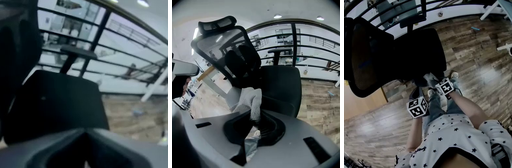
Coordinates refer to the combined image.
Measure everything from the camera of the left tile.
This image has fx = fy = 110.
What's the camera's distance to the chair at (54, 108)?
It's 48.9 cm away.
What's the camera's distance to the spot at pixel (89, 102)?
It's 60.1 cm away.
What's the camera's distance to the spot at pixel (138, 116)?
It's 133.8 cm away.
